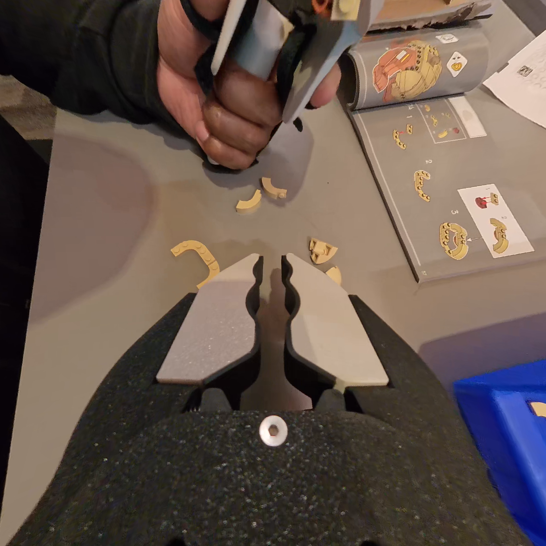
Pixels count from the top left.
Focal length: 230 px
The image puts the spot at column 477, row 308 at a depth of 17.4 cm.
Of the spot at column 39, row 212 and the spot at column 254, row 349, the more remote from the camera is the spot at column 39, row 212.
distance from the spot at column 477, row 308 to the spot at column 219, row 145 is roughly 22.9 cm
Seen from the camera, of the spot at column 22, row 235 and the spot at column 219, row 145 the further one is the spot at column 22, row 235.
Measured from the camera, the spot at column 99, row 389 is 6.1 cm away.
